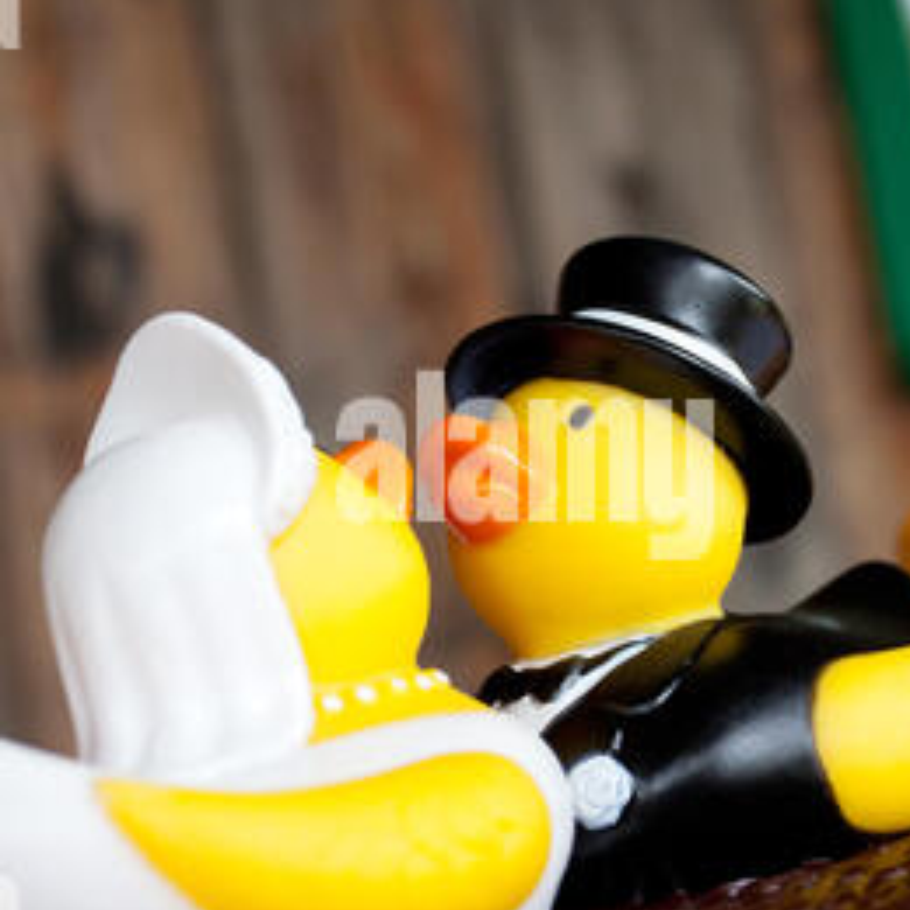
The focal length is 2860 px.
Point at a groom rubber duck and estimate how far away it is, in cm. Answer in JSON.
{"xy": [652, 575], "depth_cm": 39.0}
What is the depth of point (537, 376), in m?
0.40
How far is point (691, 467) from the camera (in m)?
0.39
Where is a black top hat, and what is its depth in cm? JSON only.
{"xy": [659, 355], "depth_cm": 38.5}
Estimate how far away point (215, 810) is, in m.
0.33
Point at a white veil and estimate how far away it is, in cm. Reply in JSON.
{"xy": [183, 561], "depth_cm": 34.2}
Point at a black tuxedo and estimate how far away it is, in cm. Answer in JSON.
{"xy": [715, 736], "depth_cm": 36.9}
